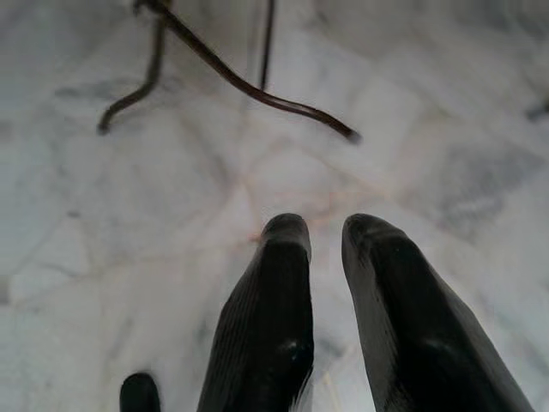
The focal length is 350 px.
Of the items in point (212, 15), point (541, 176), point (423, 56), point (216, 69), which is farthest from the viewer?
point (212, 15)

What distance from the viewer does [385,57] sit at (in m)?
0.87

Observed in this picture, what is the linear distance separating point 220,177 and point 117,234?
0.894ft

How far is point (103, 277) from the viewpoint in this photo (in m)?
0.77

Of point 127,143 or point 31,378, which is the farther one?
point 127,143

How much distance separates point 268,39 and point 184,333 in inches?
25.60

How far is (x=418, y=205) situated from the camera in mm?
743

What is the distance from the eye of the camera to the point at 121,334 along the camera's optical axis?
71.2 centimetres

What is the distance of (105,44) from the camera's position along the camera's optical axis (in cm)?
101.5

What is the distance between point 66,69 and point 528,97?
1224 mm

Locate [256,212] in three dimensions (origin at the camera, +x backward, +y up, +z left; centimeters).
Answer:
(-77.1, -2.5, 4.0)

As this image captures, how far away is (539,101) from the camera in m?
0.80

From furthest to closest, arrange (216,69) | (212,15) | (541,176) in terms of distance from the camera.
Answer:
(212,15)
(541,176)
(216,69)

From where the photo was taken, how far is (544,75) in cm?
81.4

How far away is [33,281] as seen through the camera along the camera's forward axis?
80.0cm

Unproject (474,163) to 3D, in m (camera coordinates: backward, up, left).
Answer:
(-0.775, 0.085, -0.450)

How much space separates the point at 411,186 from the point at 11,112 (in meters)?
1.09

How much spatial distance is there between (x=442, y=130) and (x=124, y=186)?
76.6cm

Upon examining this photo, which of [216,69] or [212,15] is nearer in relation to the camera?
[216,69]

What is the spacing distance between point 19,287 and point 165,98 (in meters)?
0.57

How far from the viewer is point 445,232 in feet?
2.32

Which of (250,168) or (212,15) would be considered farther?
(212,15)

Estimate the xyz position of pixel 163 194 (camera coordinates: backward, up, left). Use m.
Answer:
(-0.820, 0.016, 0.264)
